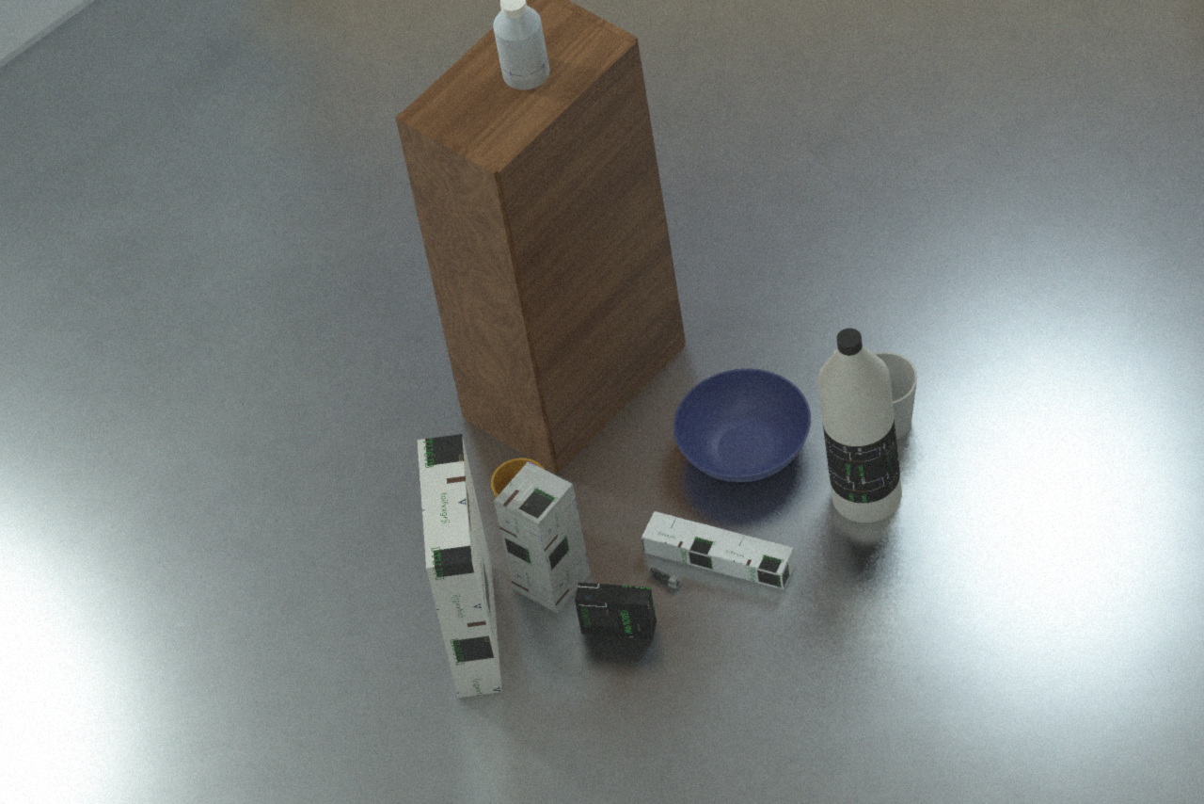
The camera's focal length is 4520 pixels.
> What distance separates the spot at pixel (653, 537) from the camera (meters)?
5.62 m.
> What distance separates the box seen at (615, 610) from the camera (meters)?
5.53 m.
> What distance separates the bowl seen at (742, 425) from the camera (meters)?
5.76 m.
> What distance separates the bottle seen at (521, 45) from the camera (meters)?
5.32 m.
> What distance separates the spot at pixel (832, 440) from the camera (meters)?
5.53 m.
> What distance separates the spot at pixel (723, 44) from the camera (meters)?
6.18 m.
